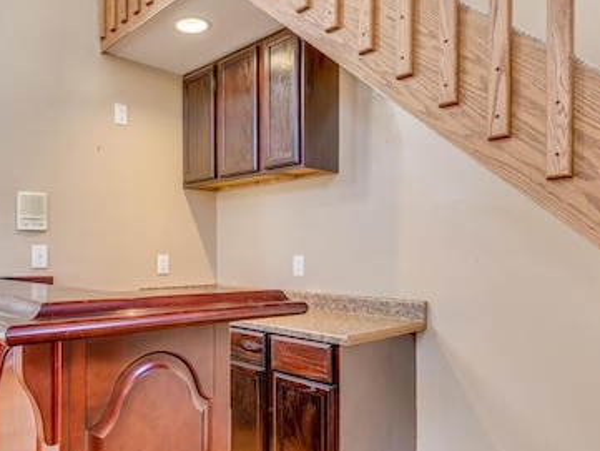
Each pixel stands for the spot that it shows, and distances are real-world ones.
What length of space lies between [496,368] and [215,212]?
1886mm

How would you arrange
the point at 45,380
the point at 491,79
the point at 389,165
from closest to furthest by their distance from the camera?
1. the point at 45,380
2. the point at 491,79
3. the point at 389,165

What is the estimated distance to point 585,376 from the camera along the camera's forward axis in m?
1.95

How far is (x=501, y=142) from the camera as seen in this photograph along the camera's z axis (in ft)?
4.11

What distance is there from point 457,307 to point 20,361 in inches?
74.6

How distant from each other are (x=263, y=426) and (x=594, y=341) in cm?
133

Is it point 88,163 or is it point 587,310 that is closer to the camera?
point 587,310

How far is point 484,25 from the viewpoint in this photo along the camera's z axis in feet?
4.27

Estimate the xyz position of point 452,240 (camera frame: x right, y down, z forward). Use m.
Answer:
(0.65, 0.07, 2.29)

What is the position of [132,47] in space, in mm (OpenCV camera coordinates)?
(-899, -943, 2602)

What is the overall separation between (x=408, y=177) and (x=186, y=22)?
4.19 feet

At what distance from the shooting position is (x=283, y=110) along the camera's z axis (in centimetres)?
254

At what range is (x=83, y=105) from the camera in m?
2.54

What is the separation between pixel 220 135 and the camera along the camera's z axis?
284 centimetres

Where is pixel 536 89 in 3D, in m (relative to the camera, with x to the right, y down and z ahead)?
(0.51, -0.30, 1.21)

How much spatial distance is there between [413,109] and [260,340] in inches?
50.4

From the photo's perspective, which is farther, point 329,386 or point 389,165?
point 389,165

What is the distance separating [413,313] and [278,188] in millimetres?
1064

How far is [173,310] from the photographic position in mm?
766

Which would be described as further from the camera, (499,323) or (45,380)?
(499,323)

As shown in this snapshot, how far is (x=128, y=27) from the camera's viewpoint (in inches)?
94.2

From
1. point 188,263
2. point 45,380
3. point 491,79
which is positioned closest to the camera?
point 45,380

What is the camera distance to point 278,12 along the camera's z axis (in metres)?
1.76
